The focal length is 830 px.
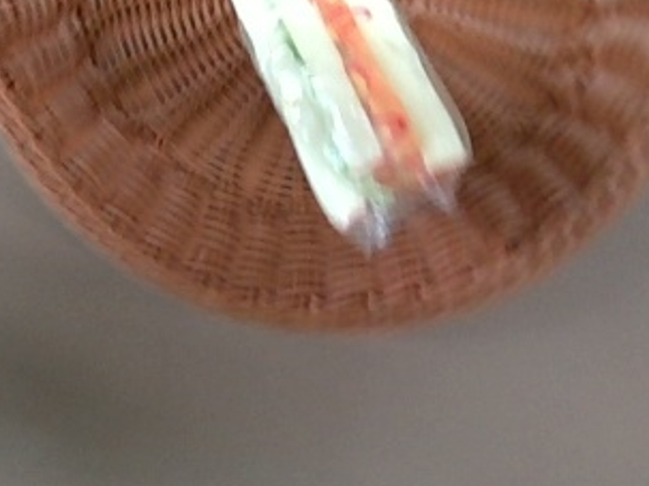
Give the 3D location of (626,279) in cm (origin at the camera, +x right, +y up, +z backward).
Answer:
(13.9, -1.7, -39.8)

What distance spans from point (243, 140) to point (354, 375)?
136mm

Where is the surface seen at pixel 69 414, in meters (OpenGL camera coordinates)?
(-0.142, -0.095, -0.449)

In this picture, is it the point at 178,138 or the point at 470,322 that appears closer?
the point at 178,138

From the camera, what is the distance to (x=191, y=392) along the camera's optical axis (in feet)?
1.44

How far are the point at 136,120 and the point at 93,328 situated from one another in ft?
0.39

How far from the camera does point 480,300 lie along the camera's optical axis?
1.161 feet

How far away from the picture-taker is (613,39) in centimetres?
34.1

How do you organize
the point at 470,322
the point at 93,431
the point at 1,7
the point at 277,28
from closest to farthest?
the point at 277,28, the point at 1,7, the point at 470,322, the point at 93,431

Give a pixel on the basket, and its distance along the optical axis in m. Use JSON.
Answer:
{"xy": [118, 159], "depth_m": 0.369}

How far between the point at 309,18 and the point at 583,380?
0.784 ft

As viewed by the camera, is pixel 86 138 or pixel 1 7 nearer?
pixel 1 7

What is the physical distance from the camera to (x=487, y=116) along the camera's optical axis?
0.36 m

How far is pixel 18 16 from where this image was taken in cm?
33.5

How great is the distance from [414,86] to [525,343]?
0.19 metres

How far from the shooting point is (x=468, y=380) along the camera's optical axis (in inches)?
16.67

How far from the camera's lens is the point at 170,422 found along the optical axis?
17.57 inches

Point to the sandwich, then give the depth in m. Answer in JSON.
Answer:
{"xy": [339, 50], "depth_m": 0.274}

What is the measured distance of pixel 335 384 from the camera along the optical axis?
43.0cm
